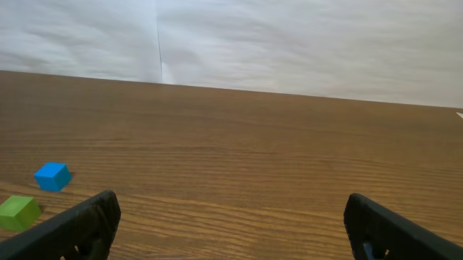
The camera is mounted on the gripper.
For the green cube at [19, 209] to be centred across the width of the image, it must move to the right.
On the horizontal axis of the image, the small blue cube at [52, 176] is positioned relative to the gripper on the left.
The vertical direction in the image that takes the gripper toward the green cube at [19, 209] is down.
